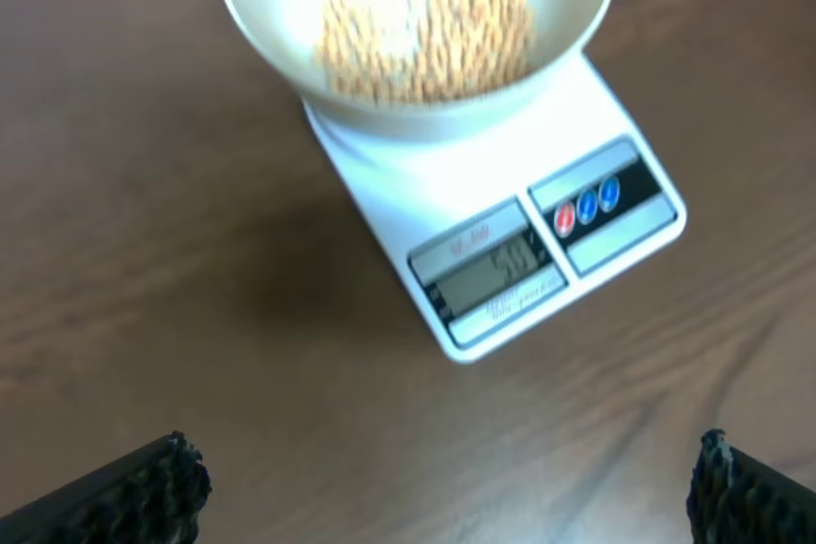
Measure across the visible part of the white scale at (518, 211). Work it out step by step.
Physical span ≈ 15.2 cm
Edges: (380, 242), (615, 101)
Span in the image = √((615 - 380)² + (242 - 101)²) = 274 px
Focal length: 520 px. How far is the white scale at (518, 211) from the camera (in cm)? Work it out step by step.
Distance = focal length × physical span / span in the image = 520 × 15.2 / 274 = 28.8 cm
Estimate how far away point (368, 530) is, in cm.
25.3
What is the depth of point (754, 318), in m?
0.28
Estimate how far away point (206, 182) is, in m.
0.29
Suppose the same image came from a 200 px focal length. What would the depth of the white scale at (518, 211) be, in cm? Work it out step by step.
Distance = focal length × physical span / span in the image = 200 × 15.2 / 274 = 11.1 cm
